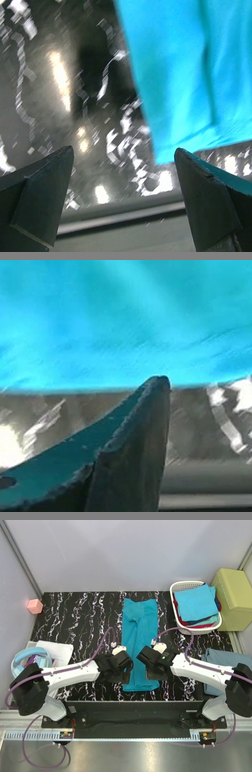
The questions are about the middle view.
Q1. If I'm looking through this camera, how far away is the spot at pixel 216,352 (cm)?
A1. I'd estimate 18.2 cm.

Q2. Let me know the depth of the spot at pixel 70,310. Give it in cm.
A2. 18.6 cm from the camera.

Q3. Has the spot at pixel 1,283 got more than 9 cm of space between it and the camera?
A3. Yes.

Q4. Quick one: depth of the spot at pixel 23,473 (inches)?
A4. Maybe 3.5 in.

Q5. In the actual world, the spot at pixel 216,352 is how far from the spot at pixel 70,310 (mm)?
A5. Looks like 54 mm.

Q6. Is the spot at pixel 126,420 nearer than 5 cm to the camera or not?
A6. No.

